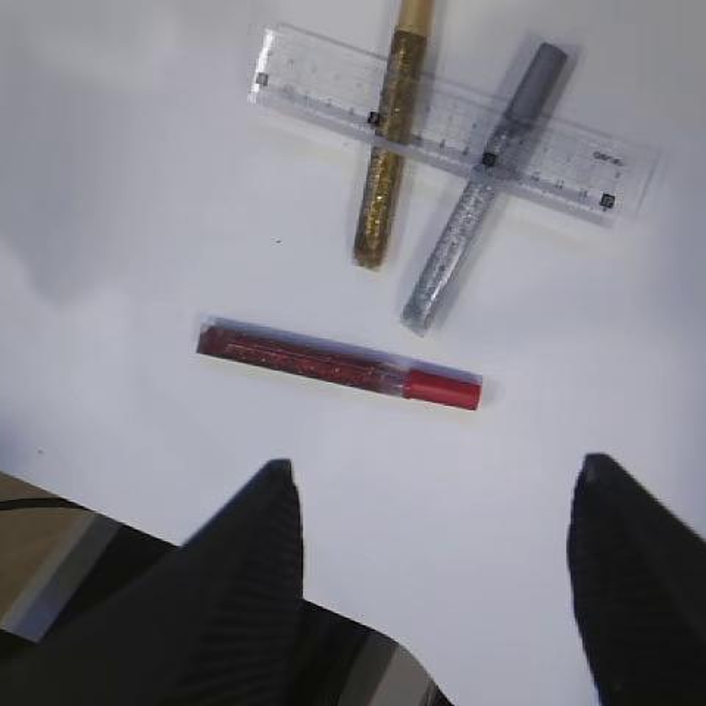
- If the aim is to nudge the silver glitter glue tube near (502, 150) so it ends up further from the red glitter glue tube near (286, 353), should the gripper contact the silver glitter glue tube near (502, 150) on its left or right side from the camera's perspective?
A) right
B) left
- B
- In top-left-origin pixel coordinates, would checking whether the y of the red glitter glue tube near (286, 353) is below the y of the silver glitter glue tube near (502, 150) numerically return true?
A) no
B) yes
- A
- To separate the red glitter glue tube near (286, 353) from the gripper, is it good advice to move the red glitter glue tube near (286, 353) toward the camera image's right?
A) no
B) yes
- A
